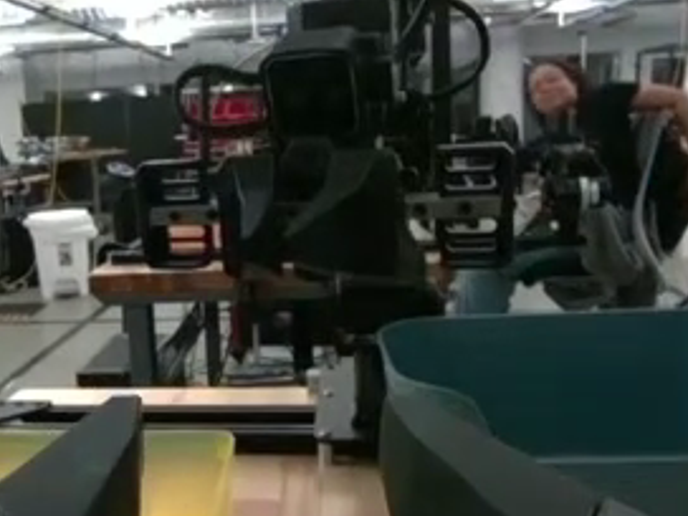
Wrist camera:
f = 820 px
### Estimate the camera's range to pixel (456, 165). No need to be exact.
Approx. 43 centimeters.

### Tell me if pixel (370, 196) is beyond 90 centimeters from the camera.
No.

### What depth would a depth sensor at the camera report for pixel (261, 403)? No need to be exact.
Approx. 79 centimeters.

